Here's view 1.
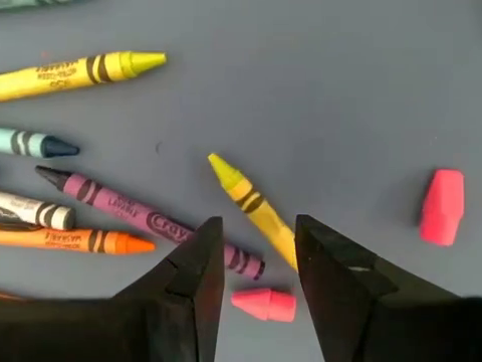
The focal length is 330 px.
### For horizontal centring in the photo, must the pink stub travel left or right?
left

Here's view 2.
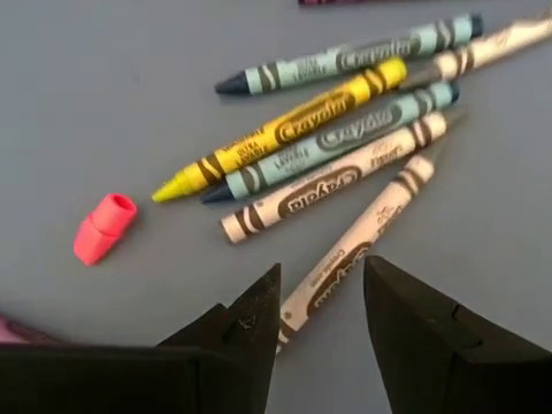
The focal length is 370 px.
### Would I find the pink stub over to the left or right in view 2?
left

